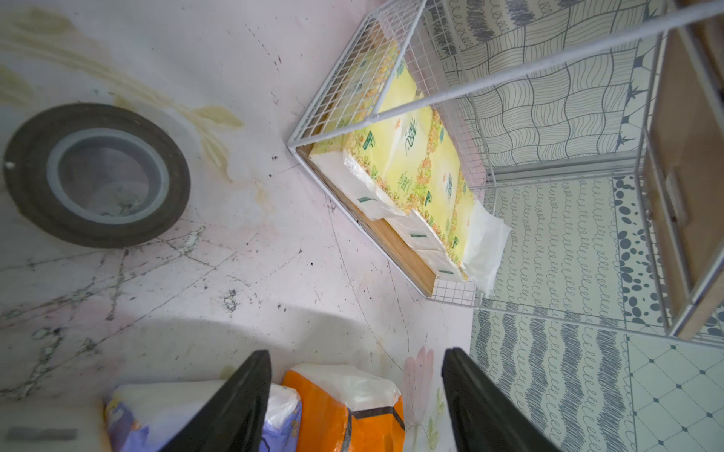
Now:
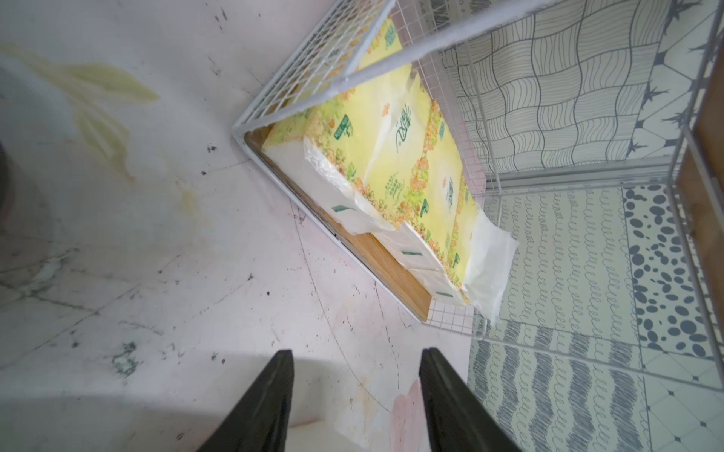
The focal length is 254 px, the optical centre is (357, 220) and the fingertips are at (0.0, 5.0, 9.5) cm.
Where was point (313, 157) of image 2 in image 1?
[349, 163]
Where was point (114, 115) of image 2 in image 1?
[220, 139]
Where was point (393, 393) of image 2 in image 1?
[404, 354]
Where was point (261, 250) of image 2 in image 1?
[306, 231]
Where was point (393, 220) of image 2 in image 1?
[404, 207]
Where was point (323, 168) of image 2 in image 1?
[355, 170]
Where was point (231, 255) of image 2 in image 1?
[288, 235]
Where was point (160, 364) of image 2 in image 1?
[249, 306]
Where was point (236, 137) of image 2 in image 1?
[290, 149]
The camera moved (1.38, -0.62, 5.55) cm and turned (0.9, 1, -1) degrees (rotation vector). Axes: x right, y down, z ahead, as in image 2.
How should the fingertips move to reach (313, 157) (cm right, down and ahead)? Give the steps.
In image 1: (349, 163)
Lens distortion: small
With the camera's turn undone = (349, 163) rotated by (-0.9, -1, 1) degrees = (346, 167)
Shift in x = 346 − 313 = 33 px
Pixels from centre = 346 − 357 = -11 px
Depth = (focal length × move right − pixels from centre × move ahead) / shift = (254 × 1.38 − (-11) × 5.55) / 33 = (350.52 − (-61.05)) / 33 = 411.57 / 33 = 12.5 cm
Right of the camera ≈ -2.1 cm
Down from the camera ≈ -2.9 cm
Offset = (right, down, depth) − fingertips = (-2.1, -2.9, 12.5) − (0.0, 5.0, 9.5) = (-2.1, -7.9, 3.0) cm
Between the fingers? no
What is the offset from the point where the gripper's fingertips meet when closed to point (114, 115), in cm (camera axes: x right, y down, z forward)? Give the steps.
In image 1: (220, 139)
Lens distortion: small
With the camera's turn undone = (220, 139) rotated by (-0.9, -1, 1) degrees = (216, 140)
Shift in x = 216 − 114 = 102 px
Pixels from centre = 216 − 357 = -141 px
Depth = (focal length × move right − pixels from centre × move ahead) / shift = (254 × 1.38 − (-141) × 5.55) / 102 = (350.52 − (-782.55)) / 102 = 1133.07 / 102 = 11.1 cm
Right of the camera ≈ -10.7 cm
Down from the camera ≈ -4.3 cm
Offset = (right, down, depth) − fingertips = (-10.7, -4.3, 11.1) − (0.0, 5.0, 9.5) = (-10.7, -9.3, 1.6) cm
Between the fingers? no
